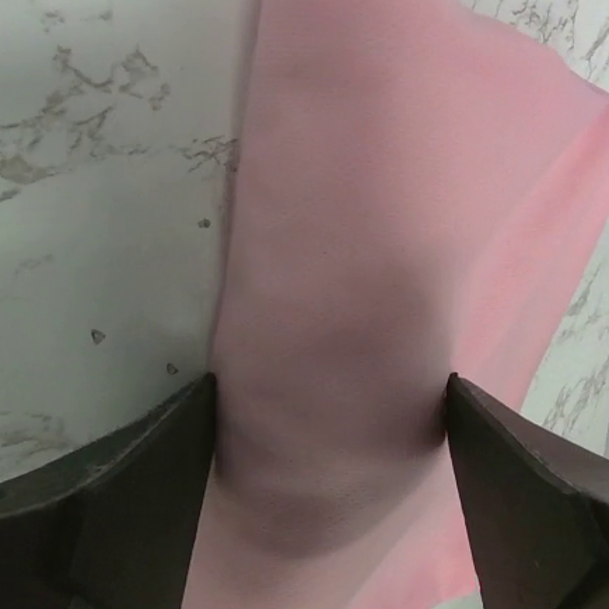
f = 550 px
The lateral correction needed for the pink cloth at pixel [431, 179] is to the right.
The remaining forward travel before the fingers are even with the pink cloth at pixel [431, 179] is 2.4cm.
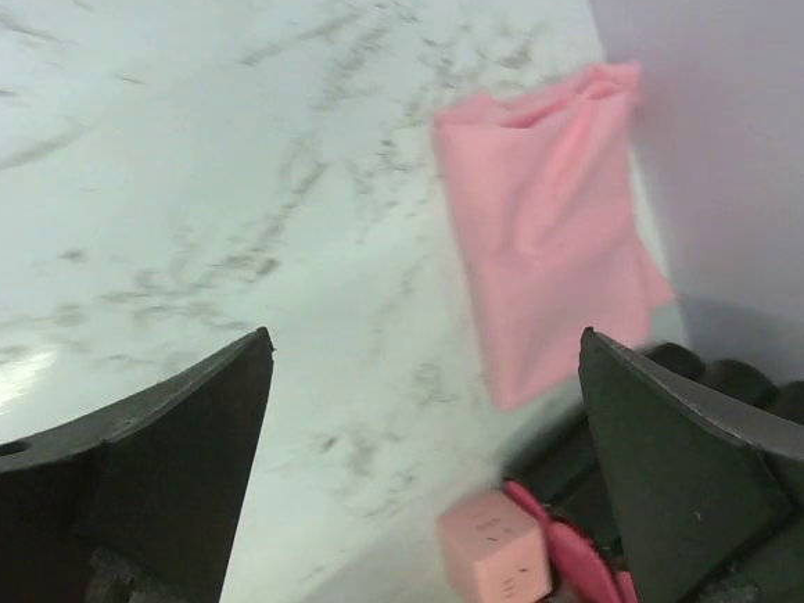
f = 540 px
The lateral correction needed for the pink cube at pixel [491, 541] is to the right.
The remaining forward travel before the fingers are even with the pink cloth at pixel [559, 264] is 19.6cm.
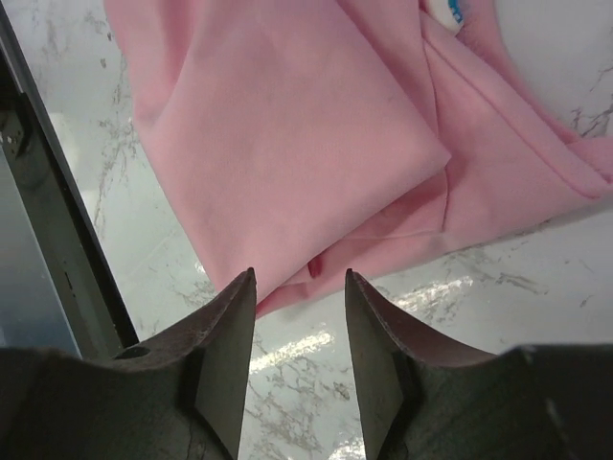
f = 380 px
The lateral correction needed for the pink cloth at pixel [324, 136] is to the right.
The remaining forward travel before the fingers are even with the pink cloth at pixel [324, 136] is 5.9cm.
